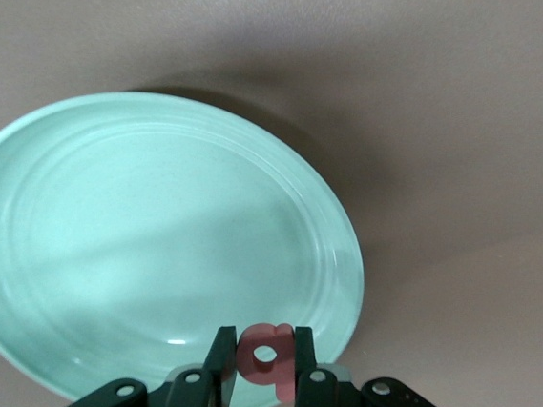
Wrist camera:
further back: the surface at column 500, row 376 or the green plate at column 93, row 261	The surface at column 500, row 376.
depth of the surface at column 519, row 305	216 millimetres.
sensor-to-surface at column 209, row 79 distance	165 millimetres.
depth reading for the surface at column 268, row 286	206 millimetres.
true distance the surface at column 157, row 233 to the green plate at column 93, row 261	39 millimetres.
